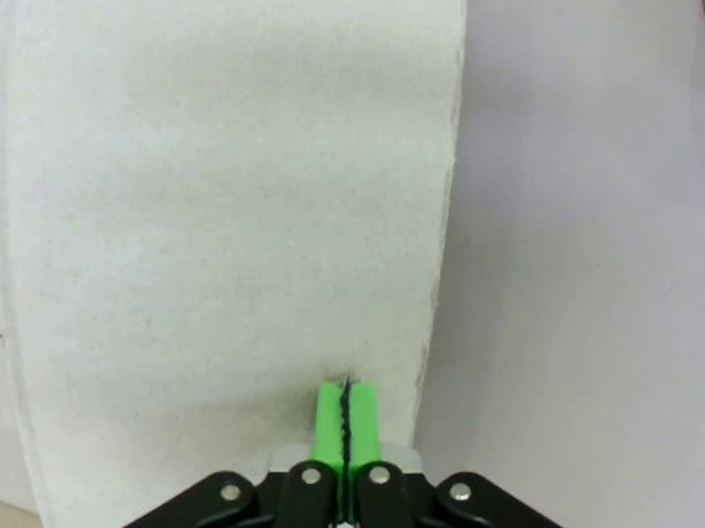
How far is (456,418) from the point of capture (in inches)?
9.28

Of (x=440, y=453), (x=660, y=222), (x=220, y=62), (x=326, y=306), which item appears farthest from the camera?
(x=440, y=453)

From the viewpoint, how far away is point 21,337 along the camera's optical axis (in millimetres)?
120

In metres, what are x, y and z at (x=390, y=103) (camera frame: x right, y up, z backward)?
(0.010, 0.040, -0.128)

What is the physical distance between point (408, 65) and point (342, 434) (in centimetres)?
9.4

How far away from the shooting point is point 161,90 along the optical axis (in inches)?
4.53

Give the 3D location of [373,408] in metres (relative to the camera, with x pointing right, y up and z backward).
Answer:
(0.005, -0.037, -0.130)

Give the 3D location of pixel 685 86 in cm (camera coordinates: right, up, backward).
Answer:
(15.1, 8.0, -19.5)

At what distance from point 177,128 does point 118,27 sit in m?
0.03

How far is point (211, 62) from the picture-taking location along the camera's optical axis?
0.382 feet

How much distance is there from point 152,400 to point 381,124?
0.314 ft

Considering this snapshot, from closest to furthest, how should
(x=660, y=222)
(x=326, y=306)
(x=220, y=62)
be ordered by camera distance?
(x=220, y=62) → (x=326, y=306) → (x=660, y=222)

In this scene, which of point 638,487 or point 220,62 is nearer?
point 220,62

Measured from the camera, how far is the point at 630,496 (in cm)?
24.8

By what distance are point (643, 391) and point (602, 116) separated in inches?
5.34

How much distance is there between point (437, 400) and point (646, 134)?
0.15 meters

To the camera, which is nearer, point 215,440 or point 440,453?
point 215,440

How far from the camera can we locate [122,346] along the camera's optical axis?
0.419 feet

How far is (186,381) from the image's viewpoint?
0.13 m

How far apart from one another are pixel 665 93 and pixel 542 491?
0.20 metres

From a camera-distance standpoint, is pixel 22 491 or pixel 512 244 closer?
pixel 512 244

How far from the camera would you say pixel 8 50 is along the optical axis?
102mm

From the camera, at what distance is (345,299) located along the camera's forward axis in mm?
139
